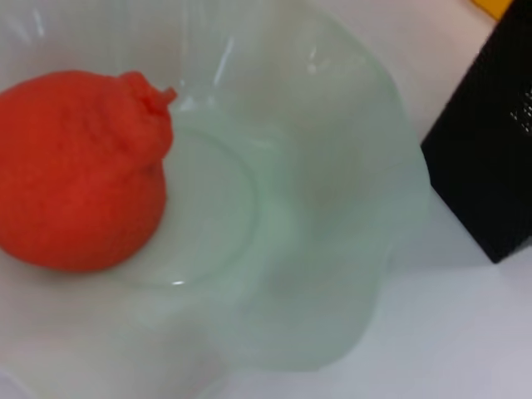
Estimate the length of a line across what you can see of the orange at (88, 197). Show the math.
Physical span ≈ 8.1 cm
Opposite edges: (88, 72), (88, 271)
Span in pixels = 271 - 72 = 199 px
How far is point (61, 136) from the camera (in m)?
0.19
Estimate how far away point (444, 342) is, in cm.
23.2
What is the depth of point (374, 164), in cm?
22.6
